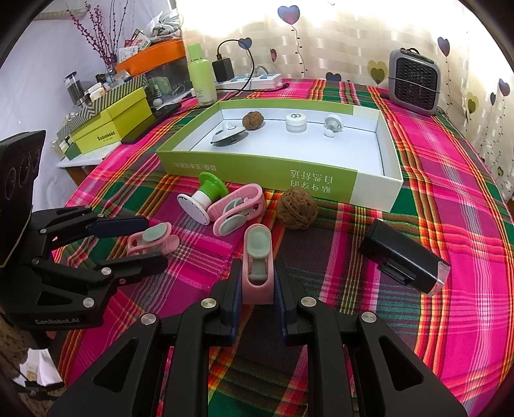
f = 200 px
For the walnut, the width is 2.7cm.
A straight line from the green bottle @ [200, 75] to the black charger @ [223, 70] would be 11.8cm long.
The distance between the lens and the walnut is 12.8cm.
